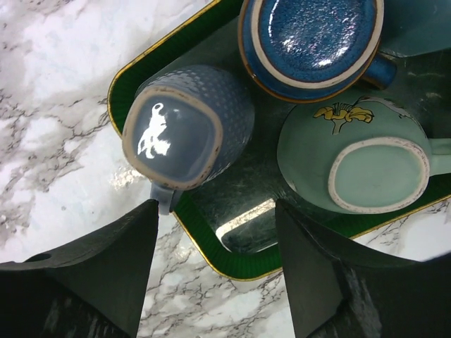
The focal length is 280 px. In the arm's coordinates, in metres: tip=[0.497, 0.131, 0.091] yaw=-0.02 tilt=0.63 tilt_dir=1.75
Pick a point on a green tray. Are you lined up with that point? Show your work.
Green tray: at (162, 58)
Where the gripper would land if lowered vertically: (232, 174)
Error right in the image ≈ -0.045 m
Error up in the image ≈ 0.084 m
Image right, in the arm's axes = (cos(yaw), sin(yaw)) = (cos(-0.02), sin(-0.02)) = (1.000, -0.020)
Image up, in the arm's axes = (-sin(yaw), cos(yaw)) = (0.020, 1.000)
Move = error right × image right + error up × image up = -0.045 × (1.000, -0.020) + 0.084 × (0.020, 1.000) = (-0.043, 0.085) m
Goal = tip + move = (0.497, 0.131) + (-0.043, 0.085) = (0.454, 0.216) m
Length of the move = √((-0.043)² + 0.085²) = 0.095 m
Lined up (within 0.02 m)? 0.095 ≥ 0.02, so no
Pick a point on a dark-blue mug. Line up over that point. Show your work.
Dark-blue mug: at (306, 49)
Where the gripper would land if lowered vertically: (232, 174)
Error right in the image ≈ 0.042 m
Error up in the image ≈ 0.075 m
Image right, in the arm's axes = (cos(yaw), sin(yaw)) = (cos(-0.02), sin(-0.02)) = (1.000, -0.020)
Image up, in the arm's axes = (-sin(yaw), cos(yaw)) = (0.020, 1.000)
Move = error right × image right + error up × image up = 0.042 × (1.000, -0.020) + 0.075 × (0.020, 1.000) = (0.044, 0.074) m
Goal = tip + move = (0.497, 0.131) + (0.044, 0.074) = (0.541, 0.205) m
Length of the move = √(0.044² + 0.074²) = 0.086 m
Lined up before the move (within 0.02 m)? 0.086 ≥ 0.02, so no
